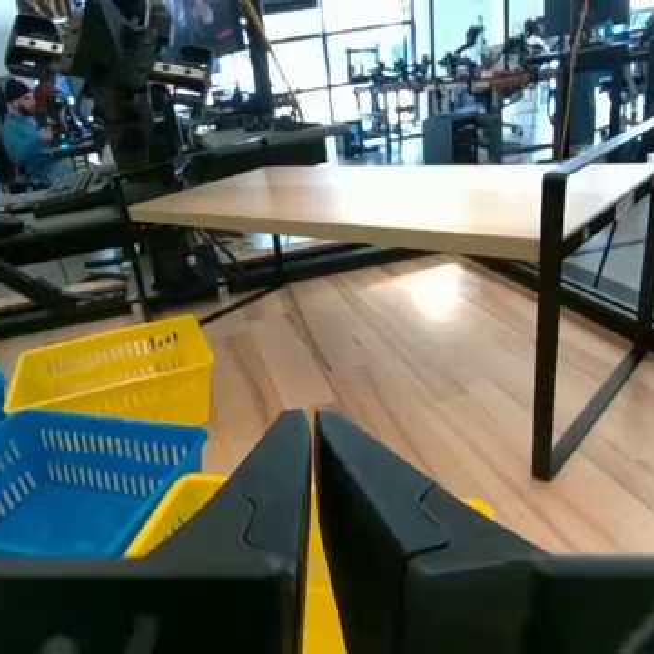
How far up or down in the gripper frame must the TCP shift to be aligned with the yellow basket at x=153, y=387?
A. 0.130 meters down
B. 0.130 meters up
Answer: A.
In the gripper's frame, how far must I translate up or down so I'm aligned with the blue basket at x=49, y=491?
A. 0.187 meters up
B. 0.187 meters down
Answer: B.
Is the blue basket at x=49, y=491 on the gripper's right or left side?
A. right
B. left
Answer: B.
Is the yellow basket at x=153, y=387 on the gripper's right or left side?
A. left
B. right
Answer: A.
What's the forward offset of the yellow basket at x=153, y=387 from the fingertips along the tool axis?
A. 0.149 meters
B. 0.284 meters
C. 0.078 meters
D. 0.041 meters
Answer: B.
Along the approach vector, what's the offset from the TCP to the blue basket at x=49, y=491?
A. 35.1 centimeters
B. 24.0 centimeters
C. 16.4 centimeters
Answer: B.
